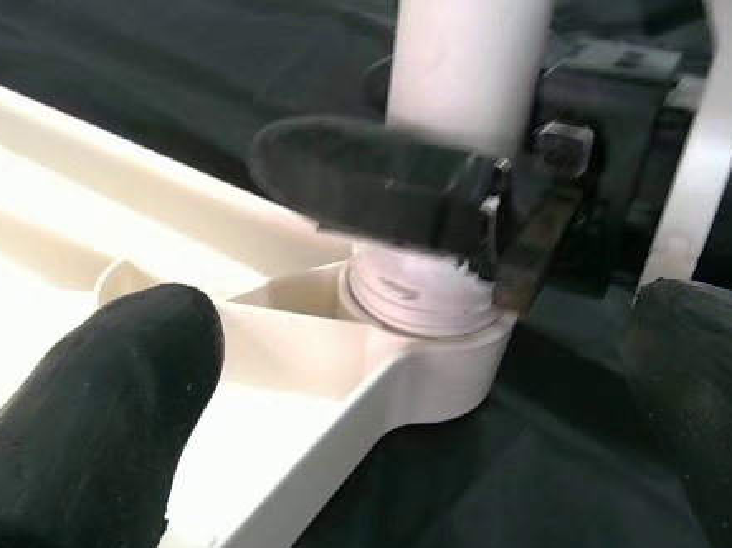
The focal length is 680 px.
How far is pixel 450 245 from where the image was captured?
158 mm

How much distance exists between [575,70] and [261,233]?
0.120m

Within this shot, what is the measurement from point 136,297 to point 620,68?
4.67 inches

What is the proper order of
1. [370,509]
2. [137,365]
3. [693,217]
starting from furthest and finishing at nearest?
[370,509], [693,217], [137,365]

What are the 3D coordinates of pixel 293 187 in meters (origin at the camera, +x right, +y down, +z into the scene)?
(-0.018, -0.021, 0.167)

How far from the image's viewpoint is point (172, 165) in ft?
0.795

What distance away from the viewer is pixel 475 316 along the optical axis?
0.199 meters

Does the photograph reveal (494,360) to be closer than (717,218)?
No

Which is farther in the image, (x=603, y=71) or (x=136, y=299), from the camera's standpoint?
(x=603, y=71)

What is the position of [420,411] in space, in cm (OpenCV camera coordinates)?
(1.8, 4.4, 21.6)

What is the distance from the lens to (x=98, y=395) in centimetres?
6.8

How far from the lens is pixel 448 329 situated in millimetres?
200

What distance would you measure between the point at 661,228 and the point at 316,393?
11.2 cm

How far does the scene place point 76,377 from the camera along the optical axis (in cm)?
6.9

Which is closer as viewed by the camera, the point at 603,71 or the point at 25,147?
the point at 603,71

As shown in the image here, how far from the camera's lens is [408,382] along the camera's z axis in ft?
0.679

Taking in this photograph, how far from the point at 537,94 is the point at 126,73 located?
0.302m

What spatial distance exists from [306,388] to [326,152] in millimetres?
81

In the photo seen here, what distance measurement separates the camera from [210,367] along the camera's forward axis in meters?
0.096

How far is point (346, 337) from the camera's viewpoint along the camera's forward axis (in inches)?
7.97

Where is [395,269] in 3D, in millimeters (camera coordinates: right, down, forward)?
(8, -1, 189)

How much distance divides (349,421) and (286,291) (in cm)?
5.2

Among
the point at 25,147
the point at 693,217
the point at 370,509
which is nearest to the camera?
the point at 693,217
